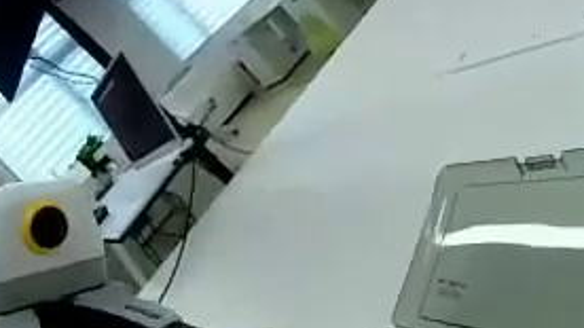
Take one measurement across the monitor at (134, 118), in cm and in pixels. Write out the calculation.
True span ≈ 22.1 cm
Edges: (104, 72), (155, 150)
Span in the image = √((155 − 104)² + (150 − 72)²) = 93 px
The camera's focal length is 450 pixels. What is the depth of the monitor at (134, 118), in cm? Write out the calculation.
Depth = focal length × true span ÷ span in the image = 450 × 22.1 ÷ 93 = 106.9 cm
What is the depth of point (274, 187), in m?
0.731
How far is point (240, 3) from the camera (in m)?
4.861
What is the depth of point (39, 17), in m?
0.817
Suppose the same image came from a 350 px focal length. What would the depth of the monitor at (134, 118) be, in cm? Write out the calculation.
Depth = focal length × true span ÷ span in the image = 350 × 22.1 ÷ 93 = 83.2 cm
